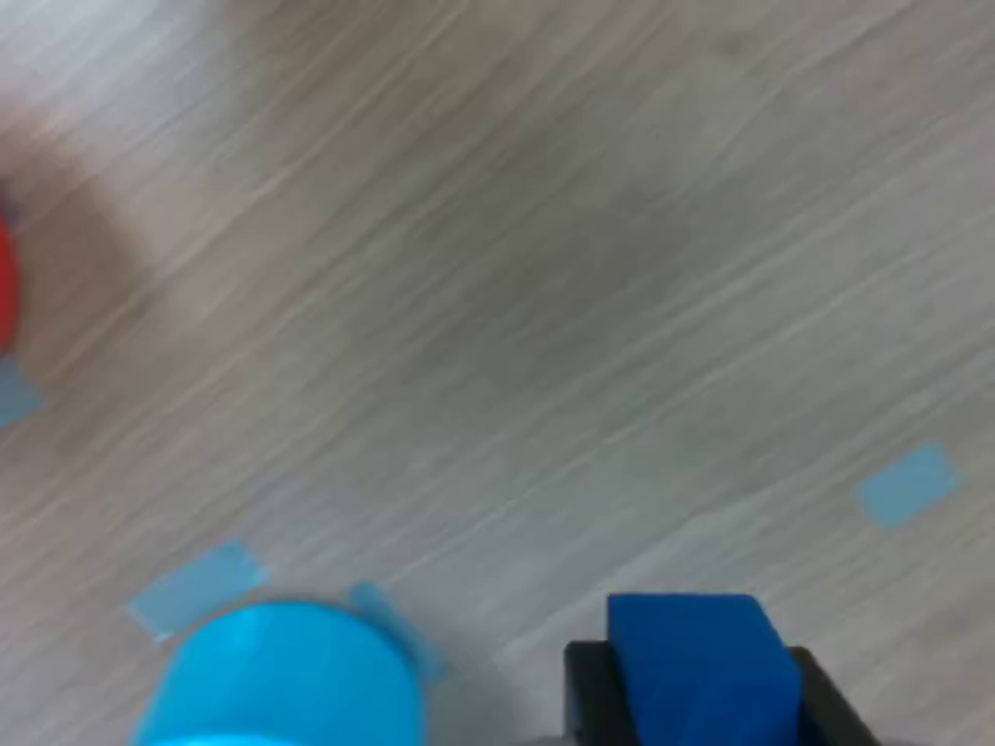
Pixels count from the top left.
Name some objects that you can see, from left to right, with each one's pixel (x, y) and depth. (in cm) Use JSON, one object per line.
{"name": "blue tape piece", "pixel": [181, 599], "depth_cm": 30.2}
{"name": "light blue cup", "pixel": [268, 673], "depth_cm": 26.2}
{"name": "blue tape piece", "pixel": [369, 600], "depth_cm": 30.3}
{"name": "blue tape piece", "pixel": [927, 474], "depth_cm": 28.9}

